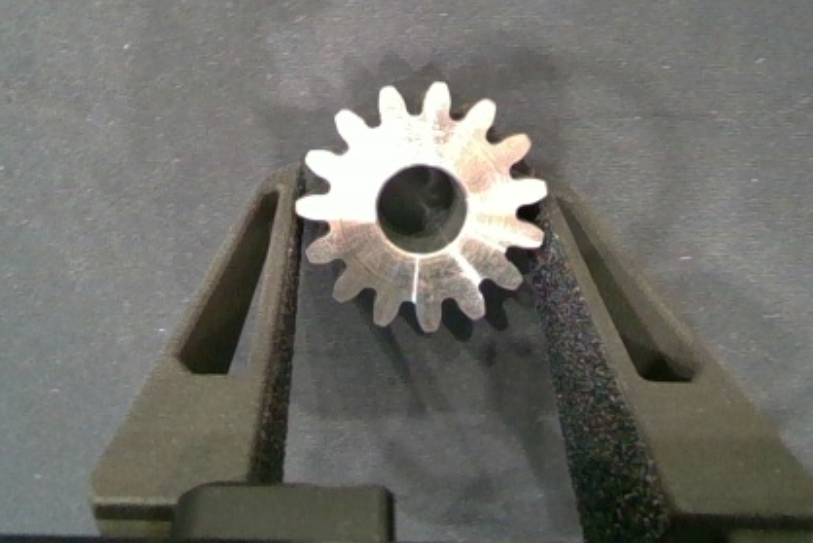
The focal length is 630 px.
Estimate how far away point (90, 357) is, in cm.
13.8
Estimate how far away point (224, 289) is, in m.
0.092
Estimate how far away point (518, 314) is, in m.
0.135
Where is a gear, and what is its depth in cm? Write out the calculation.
Location: (448, 170)
Edges: (337, 123), (498, 284)
Span in the image = √((498 - 337)² + (284 - 123)²) = 228 px
Real span ≈ 3.8 cm
Depth = focal length × real span / span in the image = 630 × 3.8 / 228 = 10.5 cm
